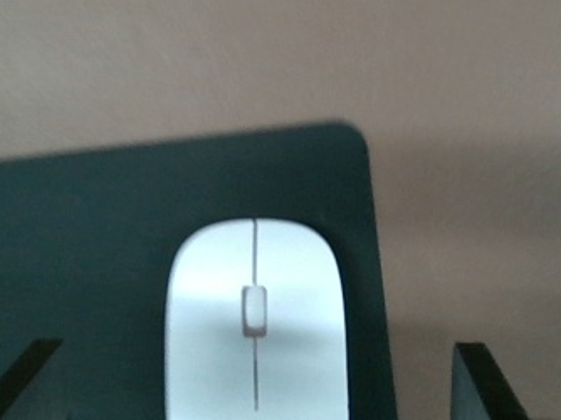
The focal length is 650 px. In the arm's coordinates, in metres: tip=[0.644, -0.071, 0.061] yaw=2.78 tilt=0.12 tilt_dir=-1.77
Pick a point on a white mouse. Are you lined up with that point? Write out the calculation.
White mouse: at (257, 368)
Going straight down, the gripper lands at: (269, 340)
Offset right in the picture ≈ -0.003 m
Offset up in the picture ≈ -0.009 m
Picture right, in the arm's axes = (cos(yaw), sin(yaw)) = (cos(2.78), sin(2.78)) = (-0.935, 0.354)
Picture up, in the arm's axes = (-sin(yaw), cos(yaw)) = (-0.354, -0.935)
Move = offset right * picture right + offset up * picture up = -0.003 * (-0.935, 0.354) + (-0.009) * (-0.354, -0.935) = (0.006, 0.007) m
Goal = tip + move = (0.644, -0.071) + (0.006, 0.007) = (0.650, -0.064) m
Length of the move = sqrt(0.006^2 + 0.007^2) = 0.009 m
Lined up (within 0.02 m)? 0.009 < 0.02, so yes
